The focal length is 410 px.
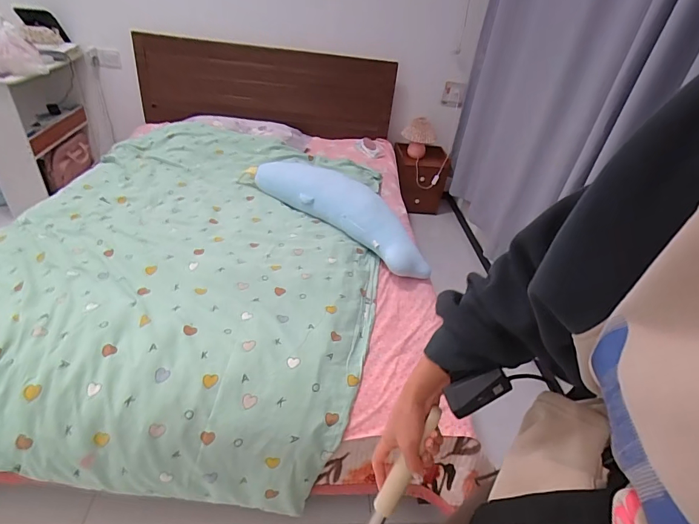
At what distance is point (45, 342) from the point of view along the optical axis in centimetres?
98.0

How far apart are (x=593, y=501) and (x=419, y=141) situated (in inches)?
106.64

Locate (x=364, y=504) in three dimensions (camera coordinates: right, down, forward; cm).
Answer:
(4.6, 71.9, 120.1)

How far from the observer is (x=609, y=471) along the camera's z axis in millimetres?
355

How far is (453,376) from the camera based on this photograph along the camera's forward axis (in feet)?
1.539

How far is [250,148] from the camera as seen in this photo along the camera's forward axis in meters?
2.090

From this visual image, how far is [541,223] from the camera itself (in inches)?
15.59

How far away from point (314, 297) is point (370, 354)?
0.247 meters

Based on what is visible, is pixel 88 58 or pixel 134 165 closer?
pixel 134 165

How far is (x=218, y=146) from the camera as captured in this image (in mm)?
2018

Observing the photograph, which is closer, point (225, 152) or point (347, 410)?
point (347, 410)

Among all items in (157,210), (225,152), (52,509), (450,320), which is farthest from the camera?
(225,152)

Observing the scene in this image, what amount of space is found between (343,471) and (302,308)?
0.460m

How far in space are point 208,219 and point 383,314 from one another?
2.467 ft

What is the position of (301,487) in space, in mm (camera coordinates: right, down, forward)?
(-123, 578, 1037)

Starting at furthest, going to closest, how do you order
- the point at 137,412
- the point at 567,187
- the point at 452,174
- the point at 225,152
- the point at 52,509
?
the point at 452,174 > the point at 225,152 > the point at 567,187 > the point at 52,509 > the point at 137,412

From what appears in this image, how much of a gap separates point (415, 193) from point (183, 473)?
2.249m

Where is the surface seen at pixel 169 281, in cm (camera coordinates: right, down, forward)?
(-53.8, 5.7, 121.1)

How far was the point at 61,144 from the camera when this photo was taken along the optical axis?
83.28 inches

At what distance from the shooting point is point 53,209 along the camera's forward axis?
145.3cm

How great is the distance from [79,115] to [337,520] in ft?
7.622

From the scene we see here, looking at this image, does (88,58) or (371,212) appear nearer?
(371,212)

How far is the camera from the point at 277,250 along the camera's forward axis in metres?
1.431
